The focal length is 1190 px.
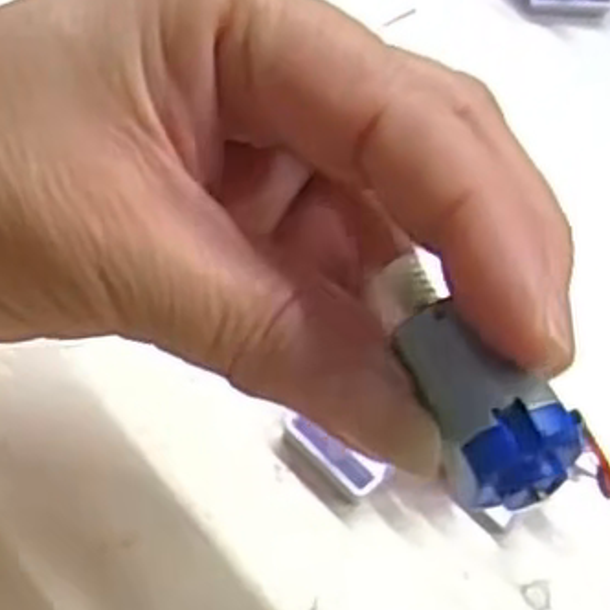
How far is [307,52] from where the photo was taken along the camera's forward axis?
0.533 feet

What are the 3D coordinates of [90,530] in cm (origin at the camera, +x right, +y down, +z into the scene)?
(-4.1, 4.3, 22.7)

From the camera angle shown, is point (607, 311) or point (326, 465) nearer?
point (326, 465)

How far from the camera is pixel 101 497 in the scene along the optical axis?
23.1 centimetres

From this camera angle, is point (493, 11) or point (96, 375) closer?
point (96, 375)

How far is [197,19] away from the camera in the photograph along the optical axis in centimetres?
16.7

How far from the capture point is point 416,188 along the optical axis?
16.0 centimetres

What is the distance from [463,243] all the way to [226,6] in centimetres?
4.8

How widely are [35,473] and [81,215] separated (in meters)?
0.09

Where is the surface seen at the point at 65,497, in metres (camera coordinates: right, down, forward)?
(-0.047, 0.038, 0.230)

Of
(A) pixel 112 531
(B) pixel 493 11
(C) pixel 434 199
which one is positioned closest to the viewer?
(C) pixel 434 199

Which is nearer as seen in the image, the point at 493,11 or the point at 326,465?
the point at 326,465

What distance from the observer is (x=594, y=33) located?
32.5cm

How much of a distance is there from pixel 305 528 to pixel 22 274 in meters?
0.09

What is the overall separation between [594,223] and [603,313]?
25mm

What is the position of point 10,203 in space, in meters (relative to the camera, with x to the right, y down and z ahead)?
(-0.041, -0.014, 0.161)

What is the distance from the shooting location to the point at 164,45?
167mm

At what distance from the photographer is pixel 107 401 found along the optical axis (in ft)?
0.80

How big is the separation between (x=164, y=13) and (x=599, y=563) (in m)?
0.14

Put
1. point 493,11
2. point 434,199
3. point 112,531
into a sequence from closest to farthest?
point 434,199 → point 112,531 → point 493,11

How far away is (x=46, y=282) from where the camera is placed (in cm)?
16.5

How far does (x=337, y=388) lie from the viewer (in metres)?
0.17

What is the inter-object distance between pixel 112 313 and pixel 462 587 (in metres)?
0.10
